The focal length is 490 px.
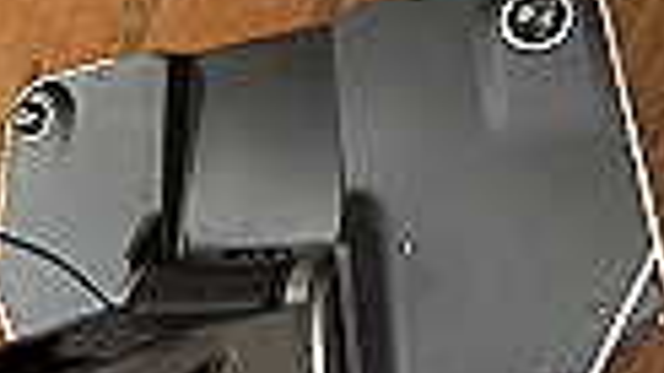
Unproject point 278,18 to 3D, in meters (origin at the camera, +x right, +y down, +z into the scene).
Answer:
(-0.087, -0.271, 0.774)

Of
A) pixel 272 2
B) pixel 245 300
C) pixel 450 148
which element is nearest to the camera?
pixel 245 300

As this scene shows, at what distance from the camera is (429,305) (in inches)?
15.70

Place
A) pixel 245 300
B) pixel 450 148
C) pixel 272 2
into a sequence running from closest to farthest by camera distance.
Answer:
pixel 245 300
pixel 450 148
pixel 272 2

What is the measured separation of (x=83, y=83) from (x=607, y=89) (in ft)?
1.738

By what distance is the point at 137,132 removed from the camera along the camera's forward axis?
0.516 meters

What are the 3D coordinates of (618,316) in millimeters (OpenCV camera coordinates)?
(207, 94, 367)

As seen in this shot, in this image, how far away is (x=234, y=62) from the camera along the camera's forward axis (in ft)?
1.725

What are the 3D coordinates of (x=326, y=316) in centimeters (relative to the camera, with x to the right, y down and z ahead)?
(-0.4, 9.4, 35.9)

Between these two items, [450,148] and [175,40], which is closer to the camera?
[450,148]

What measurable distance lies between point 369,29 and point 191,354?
32.6 centimetres

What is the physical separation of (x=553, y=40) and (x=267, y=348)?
1.066ft

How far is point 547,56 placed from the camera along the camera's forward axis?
1.314 feet

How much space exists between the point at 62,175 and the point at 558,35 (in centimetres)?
51.8

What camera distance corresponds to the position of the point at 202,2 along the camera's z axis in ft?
2.662

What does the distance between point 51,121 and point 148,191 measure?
0.534ft

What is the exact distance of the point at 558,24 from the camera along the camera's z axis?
40.0cm

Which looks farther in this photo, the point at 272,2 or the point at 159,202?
the point at 272,2

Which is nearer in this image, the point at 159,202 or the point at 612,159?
the point at 612,159

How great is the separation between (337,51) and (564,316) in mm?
289

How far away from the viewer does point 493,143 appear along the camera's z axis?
0.405 meters

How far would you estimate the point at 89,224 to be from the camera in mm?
517

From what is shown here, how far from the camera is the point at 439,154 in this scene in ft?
1.360
